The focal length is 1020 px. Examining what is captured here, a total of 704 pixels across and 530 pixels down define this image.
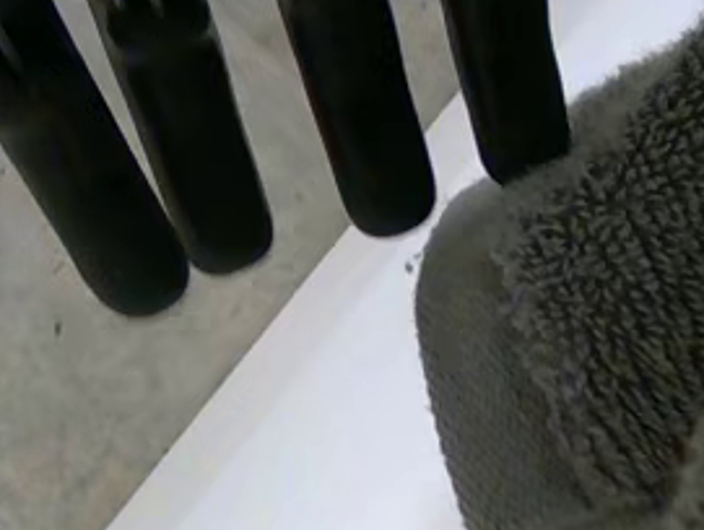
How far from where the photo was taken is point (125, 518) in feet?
1.99

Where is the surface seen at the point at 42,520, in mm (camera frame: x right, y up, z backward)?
(-188, -157, -631)

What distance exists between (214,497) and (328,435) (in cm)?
9.4

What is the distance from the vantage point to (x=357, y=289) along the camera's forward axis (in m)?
0.55

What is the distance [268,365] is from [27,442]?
0.16 m

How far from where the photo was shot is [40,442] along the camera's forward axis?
0.63 metres

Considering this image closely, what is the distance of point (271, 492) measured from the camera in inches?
16.32

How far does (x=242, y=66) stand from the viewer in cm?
67.3

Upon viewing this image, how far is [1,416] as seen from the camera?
626 mm

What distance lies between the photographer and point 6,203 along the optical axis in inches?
24.84

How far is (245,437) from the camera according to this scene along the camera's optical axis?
1.685ft

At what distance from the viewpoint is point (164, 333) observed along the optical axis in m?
0.66

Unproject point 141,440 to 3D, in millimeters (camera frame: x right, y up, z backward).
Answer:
(-131, -111, -649)

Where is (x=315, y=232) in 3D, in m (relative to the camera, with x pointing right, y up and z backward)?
(-0.023, 0.020, -0.684)

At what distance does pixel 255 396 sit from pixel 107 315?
0.14m

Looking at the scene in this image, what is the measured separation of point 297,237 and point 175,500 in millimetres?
209
